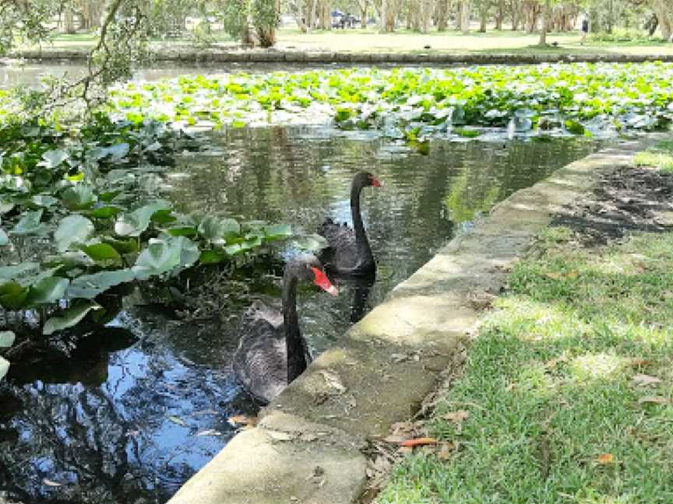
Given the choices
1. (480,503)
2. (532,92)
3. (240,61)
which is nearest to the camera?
(480,503)

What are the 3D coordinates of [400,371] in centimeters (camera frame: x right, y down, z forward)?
(25, 46, 291)

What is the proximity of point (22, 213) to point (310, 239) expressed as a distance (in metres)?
2.57

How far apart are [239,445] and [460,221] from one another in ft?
14.2

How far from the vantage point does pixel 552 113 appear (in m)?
11.1

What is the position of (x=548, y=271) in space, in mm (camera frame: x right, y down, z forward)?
(1099, 103, 3877)

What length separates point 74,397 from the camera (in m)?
3.71

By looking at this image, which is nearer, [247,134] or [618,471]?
[618,471]

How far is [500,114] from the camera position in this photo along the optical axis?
35.4 feet

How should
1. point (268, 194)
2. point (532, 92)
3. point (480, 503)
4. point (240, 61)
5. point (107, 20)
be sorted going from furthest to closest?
point (240, 61), point (532, 92), point (107, 20), point (268, 194), point (480, 503)

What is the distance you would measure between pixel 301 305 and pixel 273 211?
206 cm

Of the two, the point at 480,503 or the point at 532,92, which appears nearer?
the point at 480,503

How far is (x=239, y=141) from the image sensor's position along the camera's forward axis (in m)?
10.1

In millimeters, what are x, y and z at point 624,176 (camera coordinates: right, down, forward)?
(2474, -646, 6438)

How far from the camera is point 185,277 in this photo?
16.7 ft

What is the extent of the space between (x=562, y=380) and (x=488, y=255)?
1.67 meters

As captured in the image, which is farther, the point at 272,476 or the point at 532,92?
the point at 532,92

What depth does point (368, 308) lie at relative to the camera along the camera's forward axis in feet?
16.2

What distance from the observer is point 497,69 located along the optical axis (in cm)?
1688

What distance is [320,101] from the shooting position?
1267cm

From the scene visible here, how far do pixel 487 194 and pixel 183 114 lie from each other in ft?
18.4

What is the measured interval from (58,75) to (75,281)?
714 inches

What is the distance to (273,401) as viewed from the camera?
2.77m
